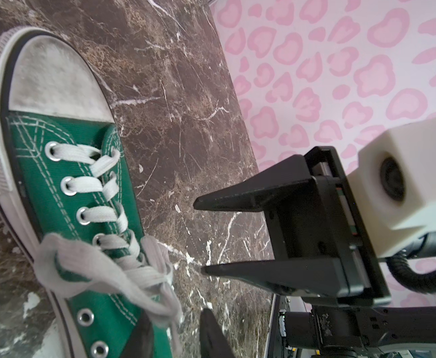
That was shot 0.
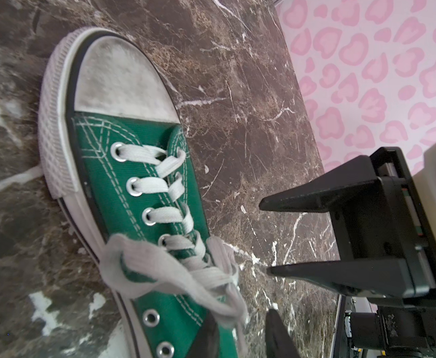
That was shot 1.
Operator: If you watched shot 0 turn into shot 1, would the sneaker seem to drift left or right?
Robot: Right
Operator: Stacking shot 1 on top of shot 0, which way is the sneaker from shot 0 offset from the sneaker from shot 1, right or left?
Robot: Left
